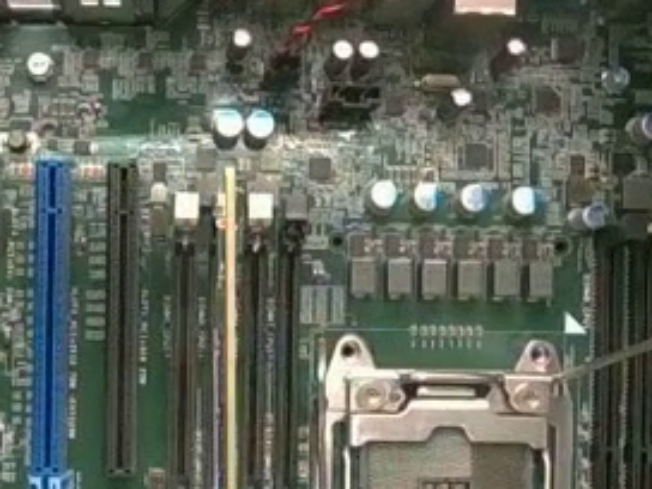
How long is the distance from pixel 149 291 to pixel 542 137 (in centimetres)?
12.6

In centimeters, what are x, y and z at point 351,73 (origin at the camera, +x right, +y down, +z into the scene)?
(0.6, -5.0, 29.1)

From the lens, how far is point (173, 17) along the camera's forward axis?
28.7cm

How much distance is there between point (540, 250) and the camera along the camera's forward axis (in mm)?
296

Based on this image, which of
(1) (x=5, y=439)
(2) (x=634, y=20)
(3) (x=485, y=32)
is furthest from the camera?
(2) (x=634, y=20)

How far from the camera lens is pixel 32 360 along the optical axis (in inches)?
10.47

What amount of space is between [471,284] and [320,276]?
0.043 meters

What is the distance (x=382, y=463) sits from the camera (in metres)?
0.277

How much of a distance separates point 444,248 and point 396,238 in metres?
0.015

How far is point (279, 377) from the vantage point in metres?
0.276

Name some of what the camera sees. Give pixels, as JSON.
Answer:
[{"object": "ram", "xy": [228, 444]}]

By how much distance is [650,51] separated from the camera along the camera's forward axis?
0.310 metres

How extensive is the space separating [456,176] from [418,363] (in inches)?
2.24

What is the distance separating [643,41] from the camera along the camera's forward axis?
31.0 centimetres

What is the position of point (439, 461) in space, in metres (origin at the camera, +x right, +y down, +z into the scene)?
(0.033, 0.064, 0.280)

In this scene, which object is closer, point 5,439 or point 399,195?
point 5,439

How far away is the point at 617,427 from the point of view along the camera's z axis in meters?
0.290

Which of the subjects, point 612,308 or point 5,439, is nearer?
point 5,439
